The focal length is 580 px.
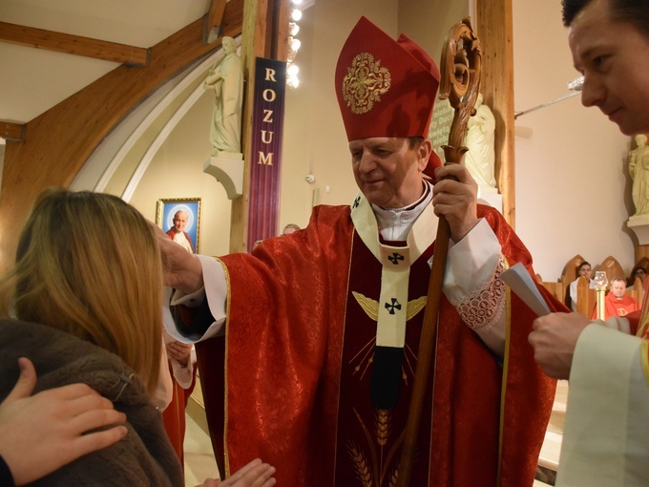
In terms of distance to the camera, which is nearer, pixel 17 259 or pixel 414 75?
pixel 17 259

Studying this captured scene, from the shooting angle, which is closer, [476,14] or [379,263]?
[379,263]

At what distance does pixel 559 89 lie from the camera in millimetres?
9601

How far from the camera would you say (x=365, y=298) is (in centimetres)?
183

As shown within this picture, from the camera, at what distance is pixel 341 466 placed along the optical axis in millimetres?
1753

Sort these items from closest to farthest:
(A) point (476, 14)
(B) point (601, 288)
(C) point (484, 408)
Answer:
(C) point (484, 408), (B) point (601, 288), (A) point (476, 14)

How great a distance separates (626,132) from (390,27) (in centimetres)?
1008

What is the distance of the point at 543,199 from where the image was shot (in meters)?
9.54

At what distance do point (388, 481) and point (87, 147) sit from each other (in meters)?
9.30

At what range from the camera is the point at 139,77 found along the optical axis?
9728 millimetres

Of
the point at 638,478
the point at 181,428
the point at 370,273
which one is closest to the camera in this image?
the point at 638,478

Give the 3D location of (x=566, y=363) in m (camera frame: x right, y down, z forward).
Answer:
(0.44, 0.22, 1.05)

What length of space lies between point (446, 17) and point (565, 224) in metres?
3.98

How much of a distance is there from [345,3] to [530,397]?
380 inches

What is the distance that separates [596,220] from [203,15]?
25.0 feet

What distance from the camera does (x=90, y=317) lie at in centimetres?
99

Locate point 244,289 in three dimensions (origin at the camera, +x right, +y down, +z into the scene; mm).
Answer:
(-230, 134, 1675)

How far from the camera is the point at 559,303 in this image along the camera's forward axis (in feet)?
5.00

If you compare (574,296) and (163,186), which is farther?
(163,186)

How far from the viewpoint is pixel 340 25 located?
10.00 m

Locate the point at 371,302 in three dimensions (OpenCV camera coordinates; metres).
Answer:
(0.15, 0.19, 1.82)

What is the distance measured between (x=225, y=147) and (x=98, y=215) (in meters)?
5.70

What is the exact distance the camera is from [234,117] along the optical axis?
21.8 ft
